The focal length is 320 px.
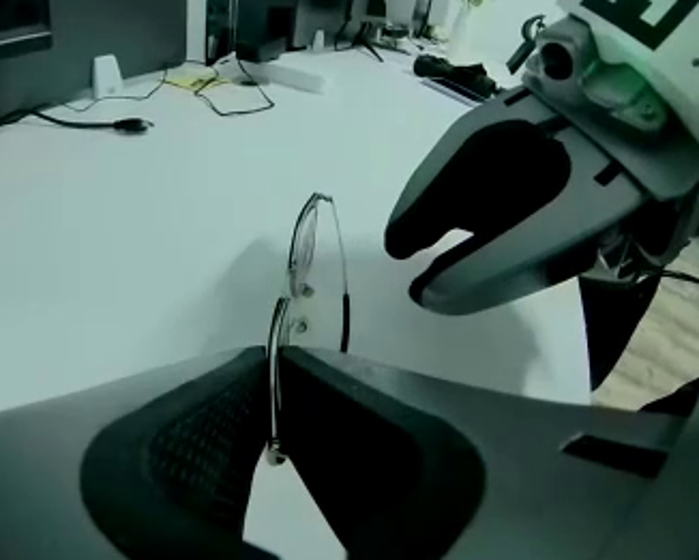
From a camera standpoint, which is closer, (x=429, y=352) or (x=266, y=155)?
(x=429, y=352)

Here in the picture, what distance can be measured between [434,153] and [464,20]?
46.23 inches

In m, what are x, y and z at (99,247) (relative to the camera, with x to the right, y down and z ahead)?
(-0.168, -0.014, 0.180)

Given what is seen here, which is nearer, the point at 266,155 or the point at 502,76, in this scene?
the point at 266,155

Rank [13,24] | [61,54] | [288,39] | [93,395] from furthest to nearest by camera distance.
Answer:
[288,39], [61,54], [13,24], [93,395]

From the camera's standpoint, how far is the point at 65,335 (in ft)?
0.456

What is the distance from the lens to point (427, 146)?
1.351ft

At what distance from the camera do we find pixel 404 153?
1.256 ft

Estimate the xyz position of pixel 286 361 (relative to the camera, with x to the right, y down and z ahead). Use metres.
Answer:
(-0.020, 0.027, 0.107)

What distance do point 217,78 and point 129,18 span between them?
0.180 m

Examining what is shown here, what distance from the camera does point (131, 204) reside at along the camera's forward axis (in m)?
0.212

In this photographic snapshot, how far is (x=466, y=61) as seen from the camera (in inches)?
40.59

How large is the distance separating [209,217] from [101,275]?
3.57 inches

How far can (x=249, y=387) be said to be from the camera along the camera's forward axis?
99mm

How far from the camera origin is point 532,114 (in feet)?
0.488

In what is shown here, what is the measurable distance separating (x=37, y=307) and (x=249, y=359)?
0.496 ft

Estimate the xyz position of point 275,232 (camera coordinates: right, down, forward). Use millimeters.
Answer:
(-55, -34, 237)

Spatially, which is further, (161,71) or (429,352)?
(161,71)

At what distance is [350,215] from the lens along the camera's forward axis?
10.79 inches

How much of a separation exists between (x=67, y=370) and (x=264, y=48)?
0.539m

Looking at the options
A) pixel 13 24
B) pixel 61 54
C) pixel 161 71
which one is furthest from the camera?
pixel 161 71

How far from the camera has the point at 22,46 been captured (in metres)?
0.144
